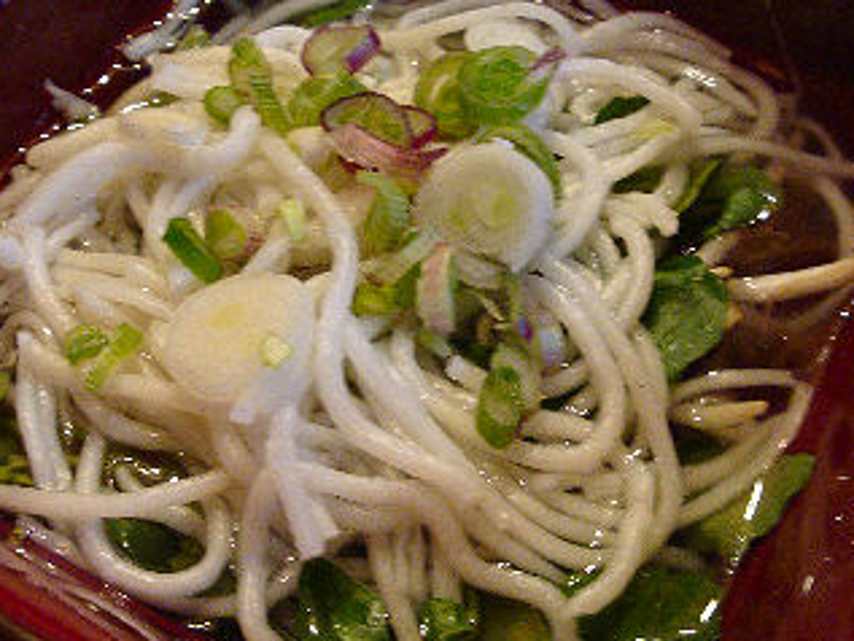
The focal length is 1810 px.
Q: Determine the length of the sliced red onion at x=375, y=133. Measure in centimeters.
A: around 2 centimeters
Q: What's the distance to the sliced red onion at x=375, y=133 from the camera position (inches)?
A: Somewhere near 12 inches.
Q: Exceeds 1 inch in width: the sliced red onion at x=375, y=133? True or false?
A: false
